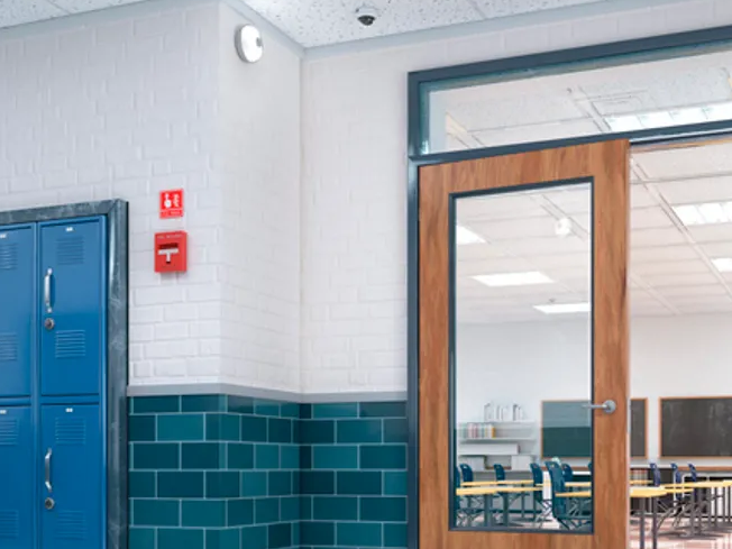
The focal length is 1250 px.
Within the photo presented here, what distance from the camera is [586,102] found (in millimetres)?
6297

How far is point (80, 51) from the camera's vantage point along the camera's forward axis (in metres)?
6.52

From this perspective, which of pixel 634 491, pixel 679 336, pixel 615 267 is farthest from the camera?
pixel 679 336

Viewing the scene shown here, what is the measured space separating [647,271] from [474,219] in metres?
7.99

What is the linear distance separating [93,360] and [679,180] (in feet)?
17.6

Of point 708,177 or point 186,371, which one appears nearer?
point 186,371

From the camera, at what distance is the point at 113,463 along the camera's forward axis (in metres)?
6.06

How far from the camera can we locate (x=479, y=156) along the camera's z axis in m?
6.42

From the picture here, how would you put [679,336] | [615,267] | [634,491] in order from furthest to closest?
1. [679,336]
2. [634,491]
3. [615,267]

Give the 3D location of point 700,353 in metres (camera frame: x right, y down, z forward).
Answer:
(4.67, 1.10, 17.45)

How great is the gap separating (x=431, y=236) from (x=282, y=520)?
1.66 meters

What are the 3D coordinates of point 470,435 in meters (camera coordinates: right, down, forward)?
(0.54, 0.82, 6.35)

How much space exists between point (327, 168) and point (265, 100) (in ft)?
1.72

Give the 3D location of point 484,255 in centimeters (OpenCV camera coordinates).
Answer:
(61, -10, 647)

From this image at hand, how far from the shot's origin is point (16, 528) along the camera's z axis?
20.4 ft

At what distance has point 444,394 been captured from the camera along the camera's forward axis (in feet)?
20.8

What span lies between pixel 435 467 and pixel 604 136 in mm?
1856

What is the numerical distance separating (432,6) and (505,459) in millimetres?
2293

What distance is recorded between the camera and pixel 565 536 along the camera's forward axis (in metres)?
5.99

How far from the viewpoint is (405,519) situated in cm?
639

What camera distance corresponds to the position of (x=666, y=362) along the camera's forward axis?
57.5 ft

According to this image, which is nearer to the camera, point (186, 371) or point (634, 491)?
point (186, 371)

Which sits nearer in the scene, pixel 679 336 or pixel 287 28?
pixel 287 28
